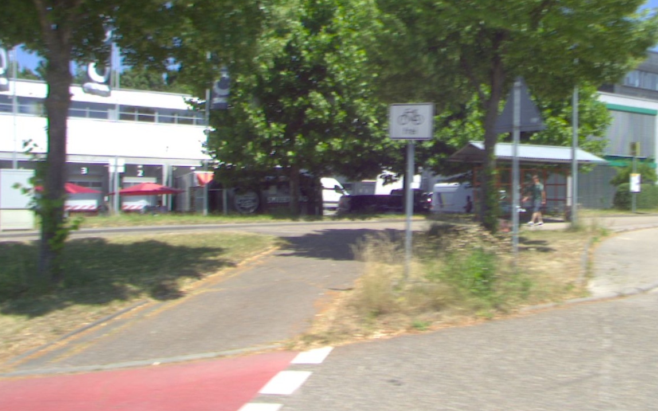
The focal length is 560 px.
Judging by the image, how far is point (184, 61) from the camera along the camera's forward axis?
10.1 metres

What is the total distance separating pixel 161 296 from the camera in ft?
26.0

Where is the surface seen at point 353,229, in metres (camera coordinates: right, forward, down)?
(0.73, 16.47, 0.65)

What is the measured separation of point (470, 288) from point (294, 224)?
11491mm

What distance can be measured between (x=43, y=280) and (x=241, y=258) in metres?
3.63

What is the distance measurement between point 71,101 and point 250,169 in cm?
1355

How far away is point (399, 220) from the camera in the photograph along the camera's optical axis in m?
20.2

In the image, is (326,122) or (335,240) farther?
(326,122)

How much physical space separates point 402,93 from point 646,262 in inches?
233

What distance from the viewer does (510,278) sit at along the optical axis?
6.88 metres

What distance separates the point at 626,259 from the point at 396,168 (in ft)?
37.4

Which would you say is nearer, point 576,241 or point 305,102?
point 576,241

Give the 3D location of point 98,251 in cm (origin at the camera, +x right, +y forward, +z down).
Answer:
(-454, 1165, 87)

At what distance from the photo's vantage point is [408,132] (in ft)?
23.6

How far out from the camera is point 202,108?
2225 centimetres

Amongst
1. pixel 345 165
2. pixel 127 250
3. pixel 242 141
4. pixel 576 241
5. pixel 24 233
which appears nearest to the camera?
pixel 127 250

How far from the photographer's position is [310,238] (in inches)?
555

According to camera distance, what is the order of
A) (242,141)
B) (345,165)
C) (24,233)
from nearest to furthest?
(24,233), (242,141), (345,165)

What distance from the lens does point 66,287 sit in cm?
797

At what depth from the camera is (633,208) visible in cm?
2833

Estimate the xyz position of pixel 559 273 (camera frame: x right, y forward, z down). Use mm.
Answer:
(3546, 8397, 1011)

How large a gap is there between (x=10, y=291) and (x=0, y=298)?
0.18 metres

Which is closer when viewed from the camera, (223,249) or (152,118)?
(223,249)
